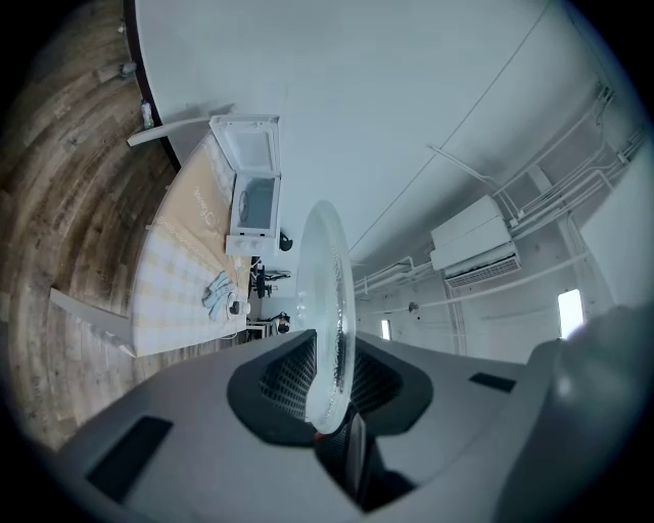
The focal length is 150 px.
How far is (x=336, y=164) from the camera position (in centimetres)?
110.3

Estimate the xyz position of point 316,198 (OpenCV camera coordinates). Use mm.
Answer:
(-101, -608, 1471)

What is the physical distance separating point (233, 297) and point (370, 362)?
90.8 cm

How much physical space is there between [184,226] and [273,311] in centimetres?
485.4

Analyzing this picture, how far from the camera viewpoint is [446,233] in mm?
1579

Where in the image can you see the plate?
[333,297]

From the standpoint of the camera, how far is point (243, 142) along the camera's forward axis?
1.507ft

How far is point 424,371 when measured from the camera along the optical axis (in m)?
0.054

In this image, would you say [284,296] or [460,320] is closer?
[460,320]

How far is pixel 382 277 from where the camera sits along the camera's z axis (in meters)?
2.806

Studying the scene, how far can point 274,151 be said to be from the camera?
528mm

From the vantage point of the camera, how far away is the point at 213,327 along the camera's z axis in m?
0.543

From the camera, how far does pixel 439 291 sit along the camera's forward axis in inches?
91.25

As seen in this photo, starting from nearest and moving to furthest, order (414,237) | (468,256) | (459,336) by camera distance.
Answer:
(468,256), (459,336), (414,237)

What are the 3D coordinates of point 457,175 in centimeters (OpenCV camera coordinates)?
(125.0, -80.9, 110.0)

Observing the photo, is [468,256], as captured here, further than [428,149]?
Yes

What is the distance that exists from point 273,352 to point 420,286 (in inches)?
134.24

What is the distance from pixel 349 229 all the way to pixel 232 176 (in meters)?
1.616
